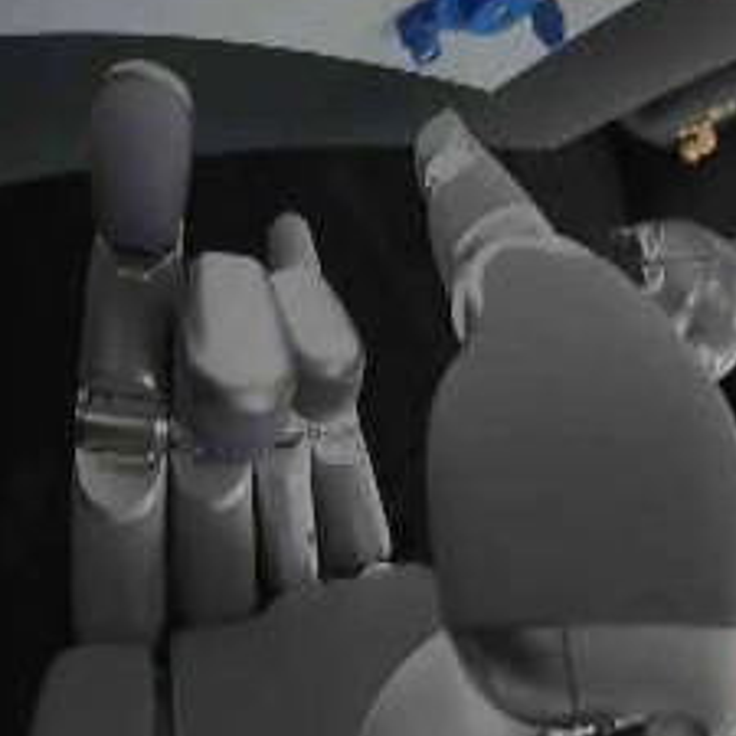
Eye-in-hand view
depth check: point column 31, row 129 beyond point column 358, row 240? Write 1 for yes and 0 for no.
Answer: 0
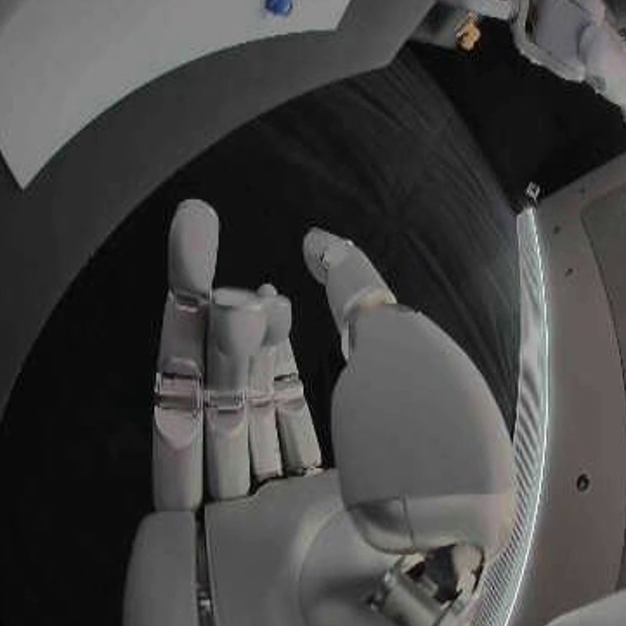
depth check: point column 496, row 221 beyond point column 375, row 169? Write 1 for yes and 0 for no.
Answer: 1
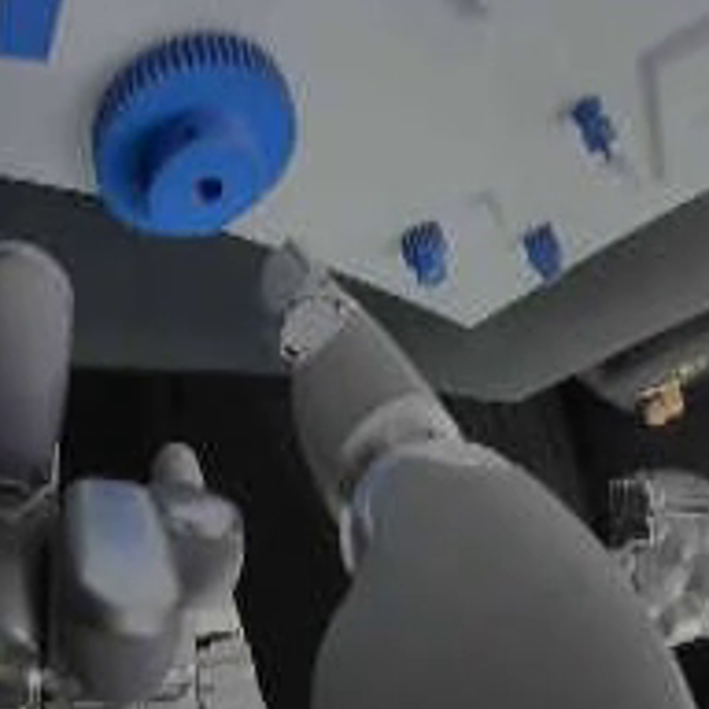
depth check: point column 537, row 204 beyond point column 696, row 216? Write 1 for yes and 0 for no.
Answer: 0
